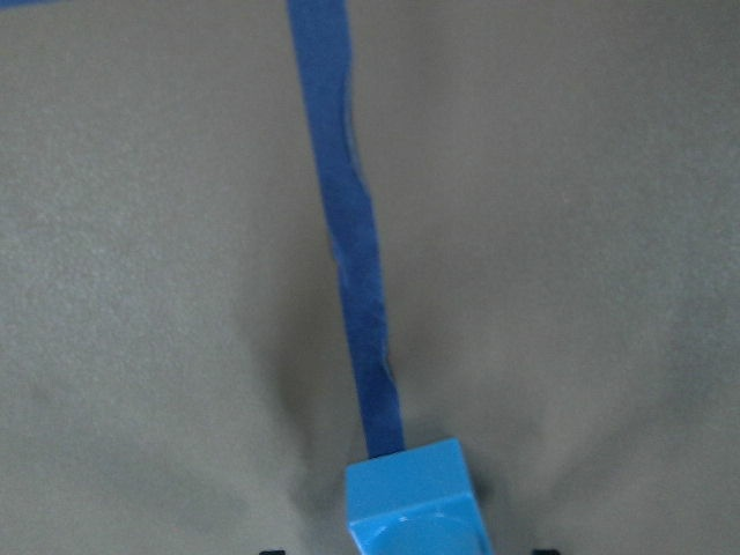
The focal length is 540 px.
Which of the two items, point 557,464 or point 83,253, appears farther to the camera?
point 557,464

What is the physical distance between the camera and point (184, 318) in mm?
130

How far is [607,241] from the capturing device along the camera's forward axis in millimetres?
125

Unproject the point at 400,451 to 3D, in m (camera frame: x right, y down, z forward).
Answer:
(0.009, 0.049, 0.153)

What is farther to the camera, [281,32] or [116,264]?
[116,264]

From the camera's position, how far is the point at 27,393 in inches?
5.46

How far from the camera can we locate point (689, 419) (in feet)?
0.50

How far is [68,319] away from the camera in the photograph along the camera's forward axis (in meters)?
0.13

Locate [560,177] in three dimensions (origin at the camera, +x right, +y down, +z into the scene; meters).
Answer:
(0.041, -0.023, 0.117)

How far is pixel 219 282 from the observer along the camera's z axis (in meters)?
0.13

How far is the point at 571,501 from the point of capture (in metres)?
0.17

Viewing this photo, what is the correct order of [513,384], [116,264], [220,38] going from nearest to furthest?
[220,38], [116,264], [513,384]

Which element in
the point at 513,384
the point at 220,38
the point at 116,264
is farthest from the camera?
the point at 513,384

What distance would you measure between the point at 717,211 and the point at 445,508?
0.10 meters

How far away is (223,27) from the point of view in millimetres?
100

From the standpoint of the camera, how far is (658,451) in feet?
0.52

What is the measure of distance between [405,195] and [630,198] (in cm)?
5.1

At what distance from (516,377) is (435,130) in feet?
0.23

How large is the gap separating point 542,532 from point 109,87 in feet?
0.57

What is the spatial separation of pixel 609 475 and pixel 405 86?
0.13 meters

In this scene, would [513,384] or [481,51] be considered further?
[513,384]

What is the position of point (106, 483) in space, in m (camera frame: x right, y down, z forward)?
(-0.076, 0.059, 0.154)

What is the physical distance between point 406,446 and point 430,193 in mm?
75
